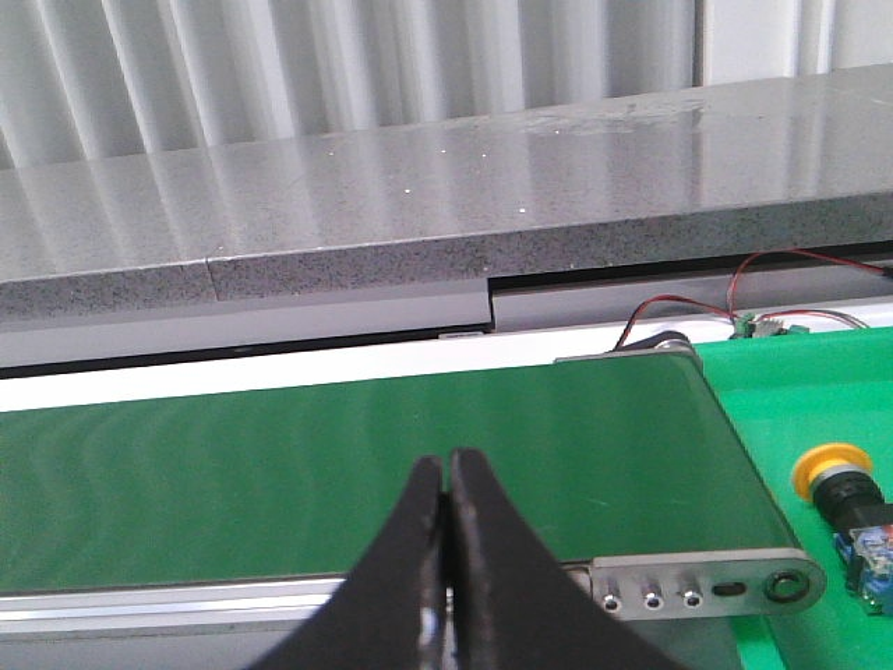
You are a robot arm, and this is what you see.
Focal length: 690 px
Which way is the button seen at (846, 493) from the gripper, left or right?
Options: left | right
right
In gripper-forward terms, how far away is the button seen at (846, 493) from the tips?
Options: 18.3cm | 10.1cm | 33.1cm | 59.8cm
18.3cm
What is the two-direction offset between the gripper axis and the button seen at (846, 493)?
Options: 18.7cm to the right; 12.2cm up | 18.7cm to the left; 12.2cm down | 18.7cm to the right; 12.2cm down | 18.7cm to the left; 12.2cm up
18.7cm to the right; 12.2cm down
